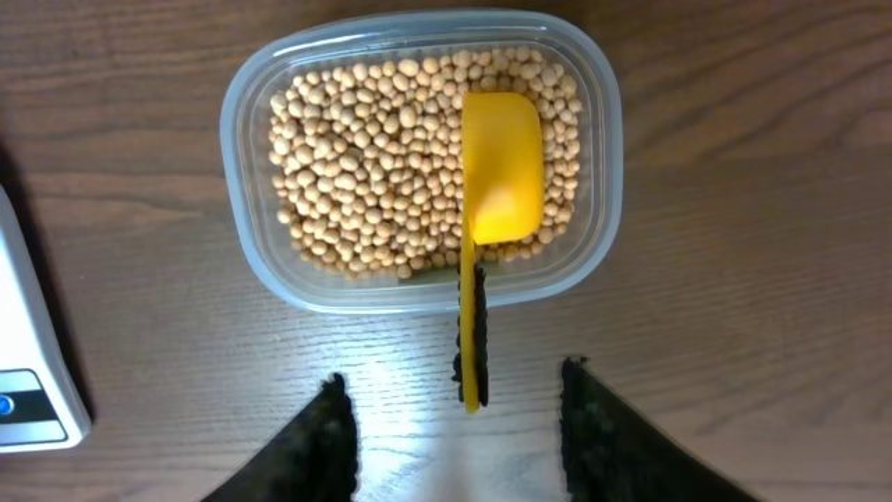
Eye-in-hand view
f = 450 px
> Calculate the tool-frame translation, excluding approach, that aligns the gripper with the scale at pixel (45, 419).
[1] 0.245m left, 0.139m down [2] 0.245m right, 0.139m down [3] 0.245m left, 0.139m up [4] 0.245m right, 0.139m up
[1] 0.245m left, 0.139m down
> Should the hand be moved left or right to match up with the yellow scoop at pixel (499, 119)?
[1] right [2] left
[1] right
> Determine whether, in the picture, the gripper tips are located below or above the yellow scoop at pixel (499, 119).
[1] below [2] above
[1] below
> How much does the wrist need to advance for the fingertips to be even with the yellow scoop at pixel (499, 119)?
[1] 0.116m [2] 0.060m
[1] 0.116m
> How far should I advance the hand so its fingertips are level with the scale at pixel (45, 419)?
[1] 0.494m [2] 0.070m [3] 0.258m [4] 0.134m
[4] 0.134m
